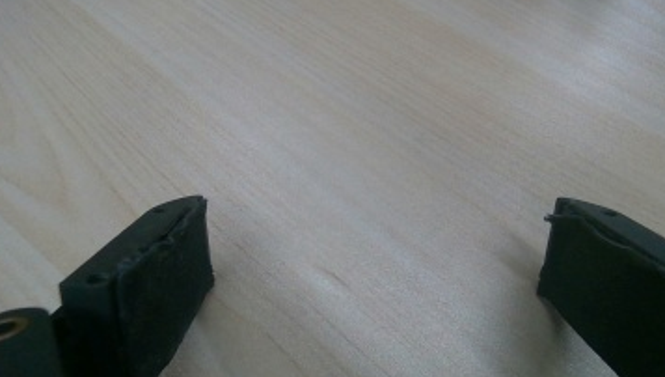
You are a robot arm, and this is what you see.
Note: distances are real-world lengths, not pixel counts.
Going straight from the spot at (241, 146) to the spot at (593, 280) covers 9 cm.
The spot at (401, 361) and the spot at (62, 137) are 12 cm apart.
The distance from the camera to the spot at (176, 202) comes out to 8 cm.
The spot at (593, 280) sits 7 cm from the camera.
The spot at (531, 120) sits 12 cm from the camera.
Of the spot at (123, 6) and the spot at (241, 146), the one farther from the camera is the spot at (123, 6).
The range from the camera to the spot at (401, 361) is 9 cm.
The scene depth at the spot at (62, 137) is 12 cm.
